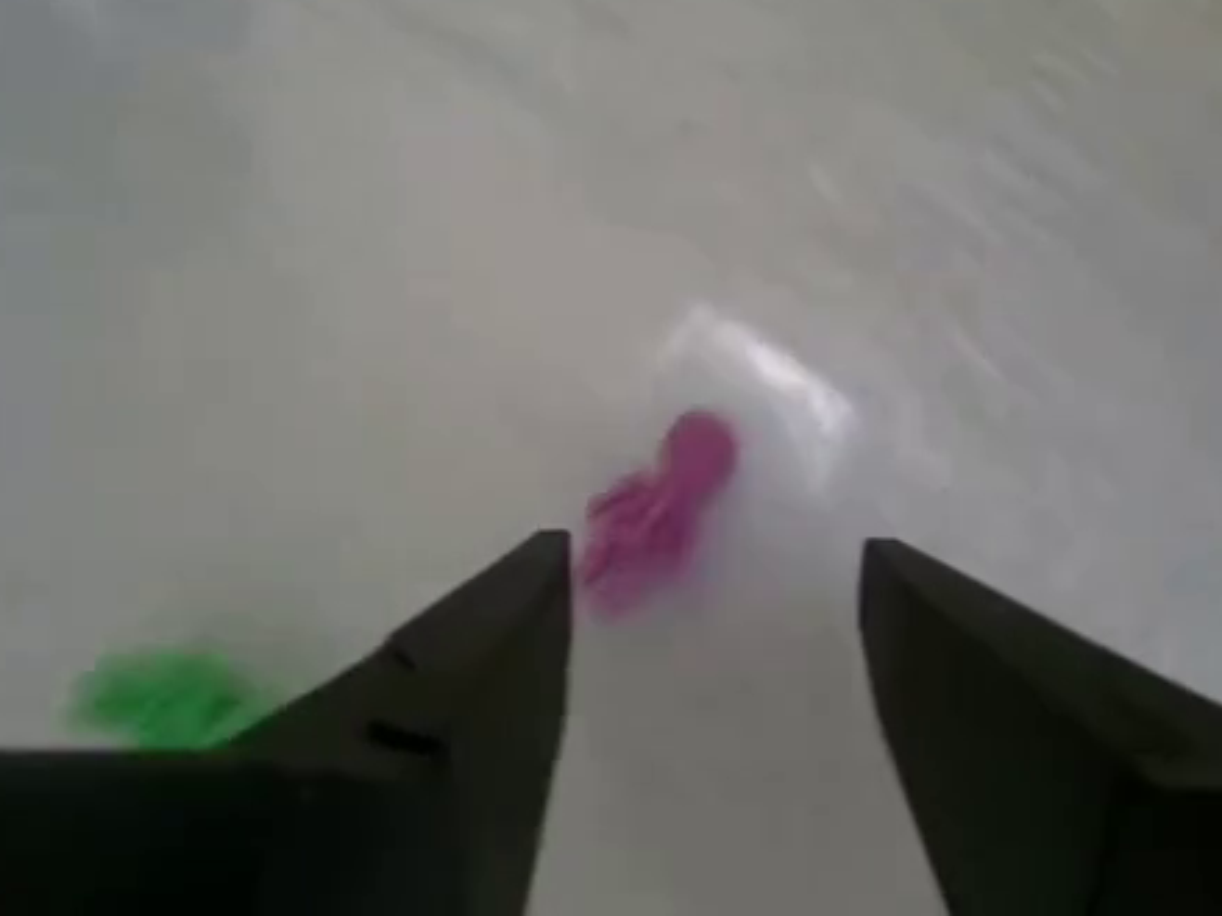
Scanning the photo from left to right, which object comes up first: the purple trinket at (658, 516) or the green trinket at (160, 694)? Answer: the green trinket
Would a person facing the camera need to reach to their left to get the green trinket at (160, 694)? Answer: no
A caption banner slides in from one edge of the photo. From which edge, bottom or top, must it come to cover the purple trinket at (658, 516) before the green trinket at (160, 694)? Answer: top
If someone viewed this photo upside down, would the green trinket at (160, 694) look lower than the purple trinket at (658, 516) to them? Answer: no
